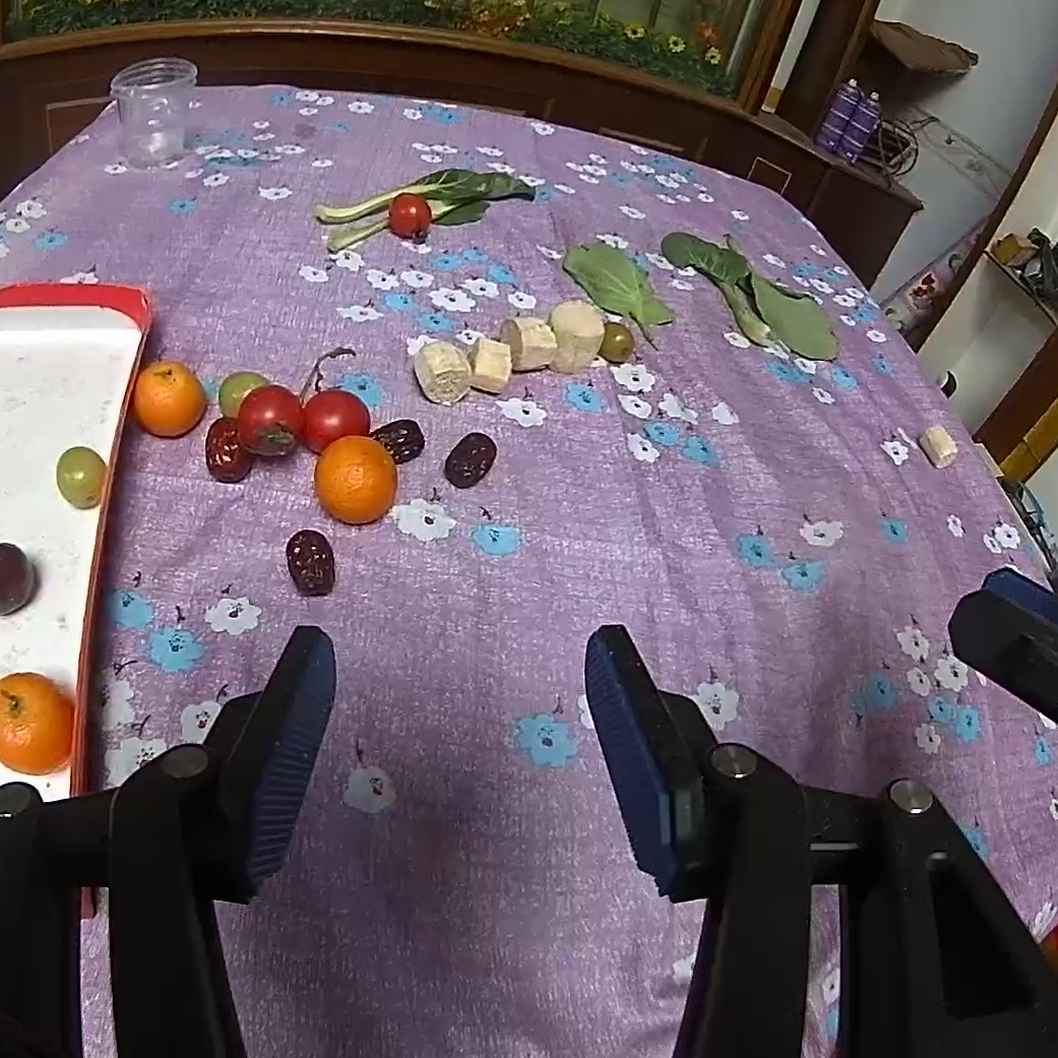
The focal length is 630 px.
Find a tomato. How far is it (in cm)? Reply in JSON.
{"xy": [272, 417], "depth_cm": 24.9}
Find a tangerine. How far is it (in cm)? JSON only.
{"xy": [357, 477], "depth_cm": 24.7}
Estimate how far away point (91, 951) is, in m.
0.13
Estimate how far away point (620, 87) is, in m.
1.20
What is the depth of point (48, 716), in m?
0.16
